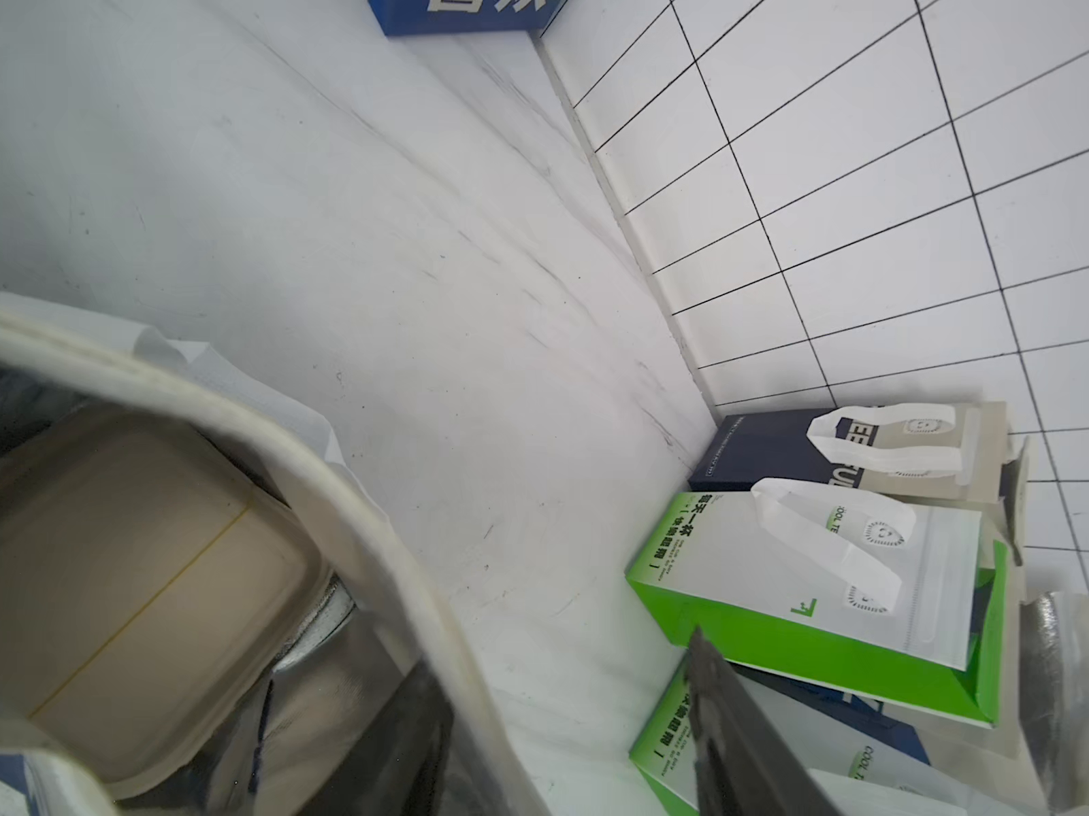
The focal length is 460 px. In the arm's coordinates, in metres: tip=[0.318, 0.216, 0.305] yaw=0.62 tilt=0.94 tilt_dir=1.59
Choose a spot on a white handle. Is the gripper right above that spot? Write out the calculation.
White handle: at (919, 457)
Where the gripper would land: (322, 576)
Error right in the image ≈ 0.403 m
Error up in the image ≈ 0.088 m
Image right, in the arm's axes = (cos(yaw), sin(yaw)) = (cos(0.62), sin(0.62)) = (0.814, 0.581)
Image up, in the arm's axes = (-sin(yaw), cos(yaw)) = (-0.581, 0.814)
Move = error right · image right + error up · image up = 0.403 · (0.814, 0.581) + 0.088 · (-0.581, 0.814) = (0.277, 0.306) m
Goal = tip + move = (0.318, 0.216) + (0.277, 0.306) = (0.595, 0.522) m
Length of the move = √(0.277² + 0.306²) = 0.413 m
Lined up (within 0.02 m)? 0.413 ≥ 0.02, so no
